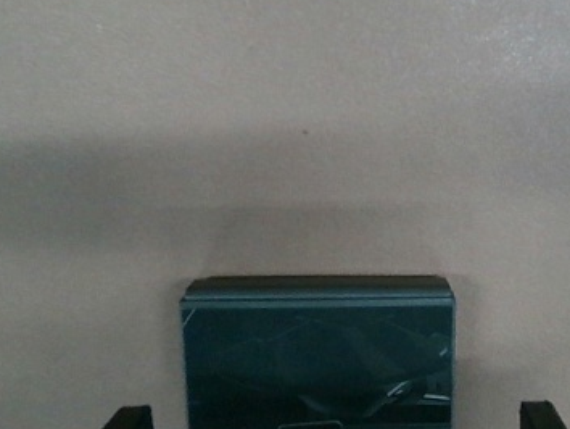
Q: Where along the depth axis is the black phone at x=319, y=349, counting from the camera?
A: 0.161 m or so.
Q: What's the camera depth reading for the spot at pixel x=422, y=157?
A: Approximately 0.164 m.
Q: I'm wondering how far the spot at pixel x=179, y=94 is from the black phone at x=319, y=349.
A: I'd say 0.076 m.
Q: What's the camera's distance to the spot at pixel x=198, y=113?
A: 0.169 m or so.
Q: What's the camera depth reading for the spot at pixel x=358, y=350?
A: 0.160 m from the camera.
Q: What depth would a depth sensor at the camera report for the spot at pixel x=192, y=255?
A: About 0.178 m.
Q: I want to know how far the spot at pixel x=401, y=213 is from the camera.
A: Its depth is about 0.167 m.
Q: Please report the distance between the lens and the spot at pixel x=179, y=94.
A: Around 0.169 m.
